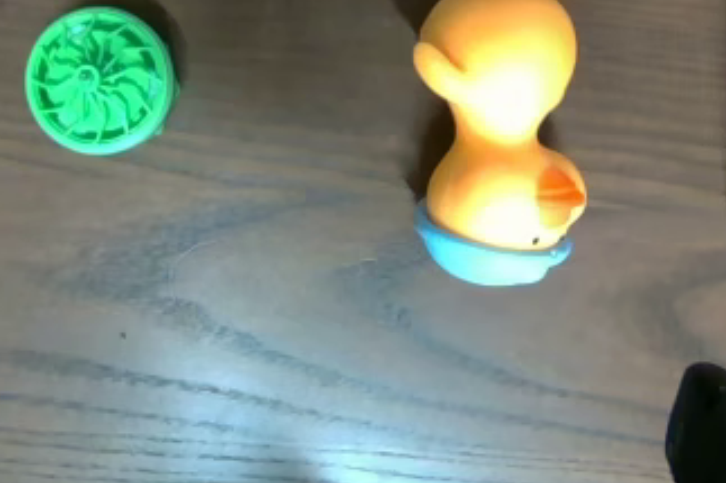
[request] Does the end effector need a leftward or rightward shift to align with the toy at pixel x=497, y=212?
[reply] right
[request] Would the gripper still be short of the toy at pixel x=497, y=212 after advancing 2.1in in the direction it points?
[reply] yes
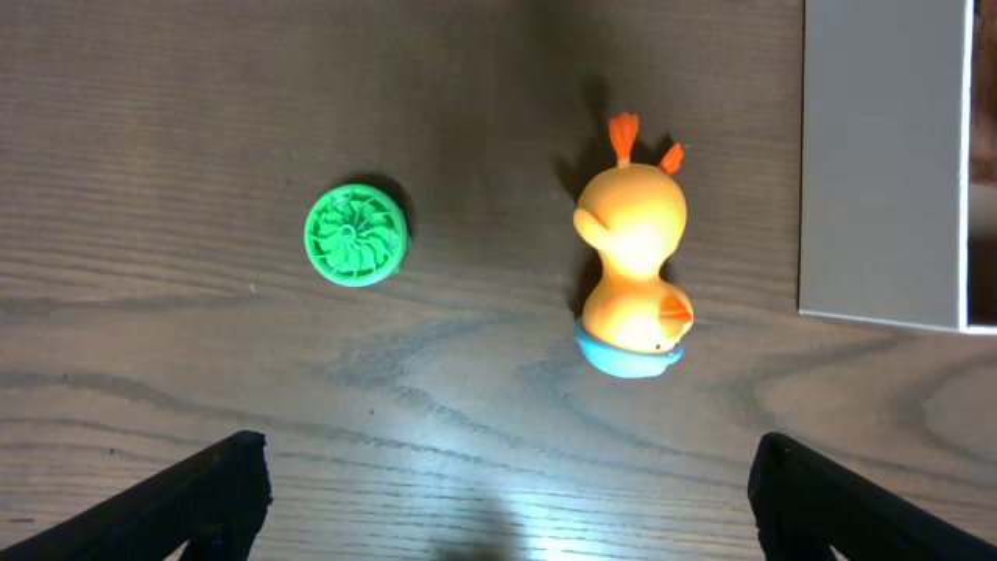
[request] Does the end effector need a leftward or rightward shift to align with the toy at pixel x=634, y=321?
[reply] right
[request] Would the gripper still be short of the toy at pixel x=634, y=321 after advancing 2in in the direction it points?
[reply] yes
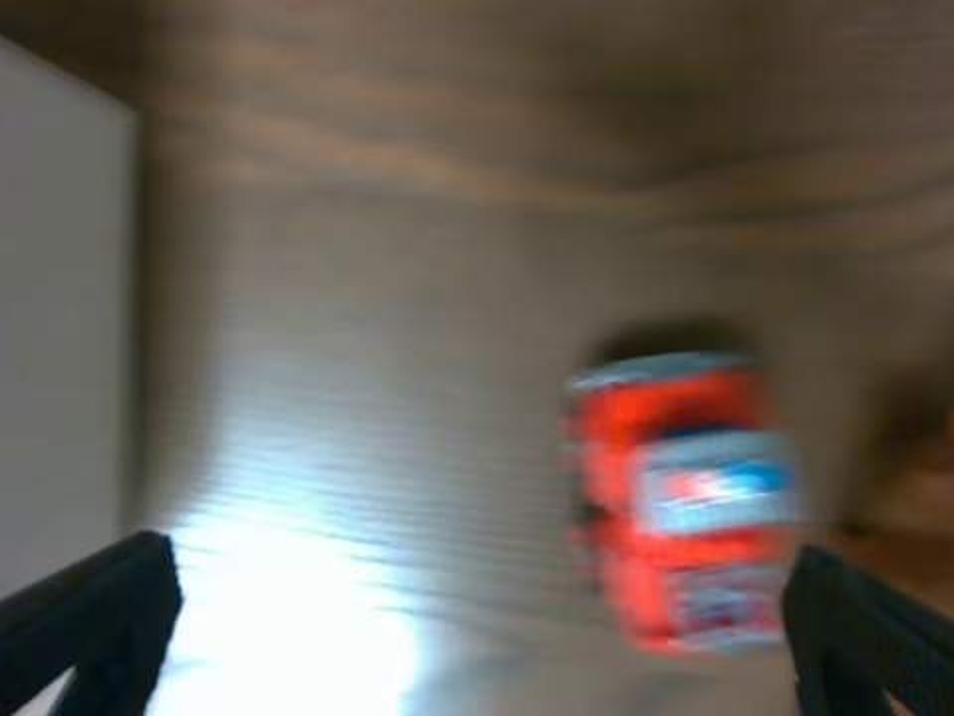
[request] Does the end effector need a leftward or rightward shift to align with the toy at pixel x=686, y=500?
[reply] right
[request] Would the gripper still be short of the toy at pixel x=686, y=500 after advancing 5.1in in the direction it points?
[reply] no
